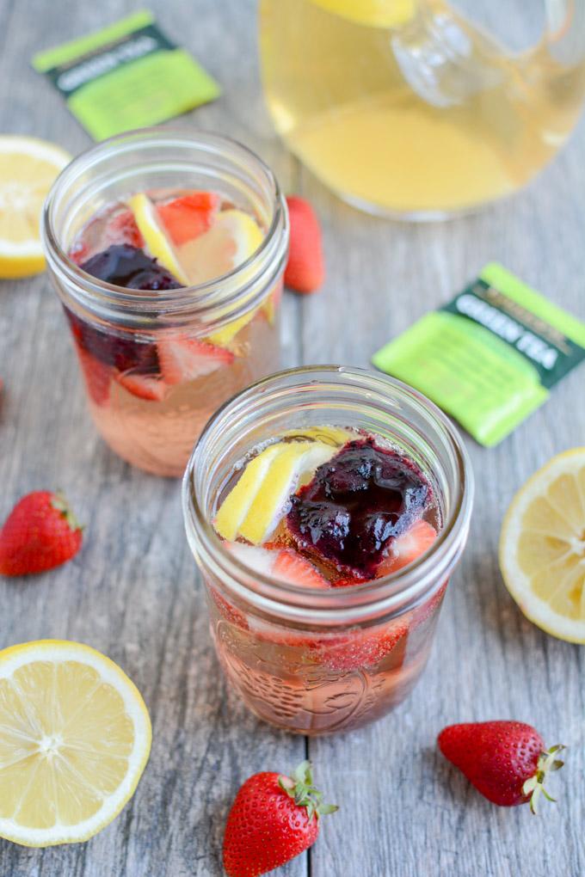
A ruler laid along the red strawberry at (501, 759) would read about 4 centimetres.
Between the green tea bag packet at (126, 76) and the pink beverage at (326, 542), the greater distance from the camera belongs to the green tea bag packet.
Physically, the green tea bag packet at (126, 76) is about 8 centimetres in length.
